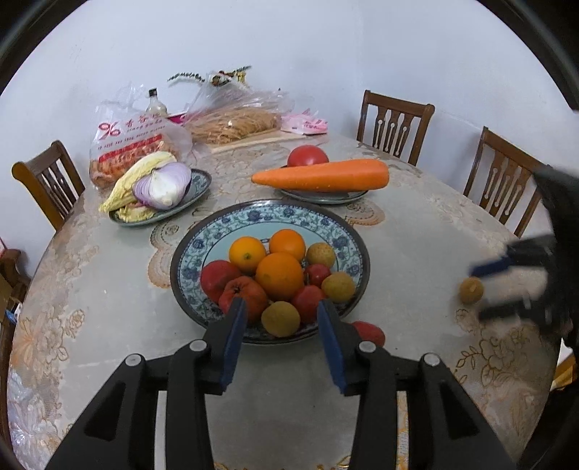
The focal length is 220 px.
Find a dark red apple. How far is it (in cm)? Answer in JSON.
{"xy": [218, 273], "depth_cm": 15.4}
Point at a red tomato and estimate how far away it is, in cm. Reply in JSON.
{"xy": [302, 156], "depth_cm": 30.2}
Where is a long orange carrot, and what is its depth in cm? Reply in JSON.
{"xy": [364, 173], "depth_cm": 25.9}
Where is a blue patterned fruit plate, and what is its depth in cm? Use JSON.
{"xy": [208, 242], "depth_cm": 22.0}
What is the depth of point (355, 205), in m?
0.291
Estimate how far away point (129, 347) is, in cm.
13.5
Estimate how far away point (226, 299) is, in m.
0.134
